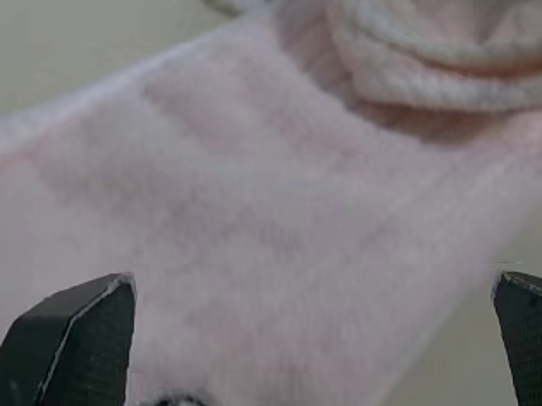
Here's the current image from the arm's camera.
Q: If you stretched a string from point column 300, row 399 straight to point column 513, row 24, how long would it be? Roughly is fine. Spell it out.
A: Sixteen centimetres.
Q: Estimate the camera's range to point column 260, row 167. Roughly is fine. Spell it out.
A: Eighteen centimetres.
Q: What is the distance between point column 474, row 119 and point column 317, row 105, measured point to point? Roughly is fine. Spell it out.
A: Five centimetres.
Q: What's farther from the viewpoint: point column 300, row 399 or point column 317, row 105?
A: Point column 317, row 105.
Q: How far is point column 474, row 119 from where the picture was taken? Roughly is fine. Spell it out.
A: Twenty-one centimetres.
Q: Checking: how far is point column 486, row 148 from my camera right now? Roughly is fine. Spell it out.
A: Twenty-one centimetres.
